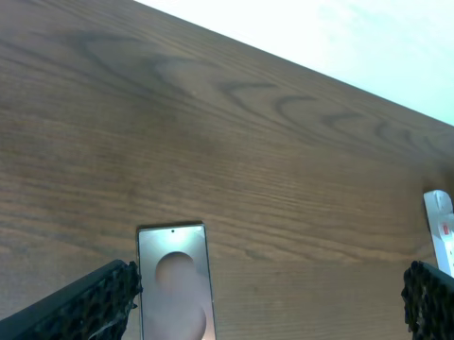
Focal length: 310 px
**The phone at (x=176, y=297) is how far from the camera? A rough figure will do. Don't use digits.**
three hundred thirty-four millimetres

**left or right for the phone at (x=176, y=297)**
left

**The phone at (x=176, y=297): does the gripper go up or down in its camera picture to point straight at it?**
down

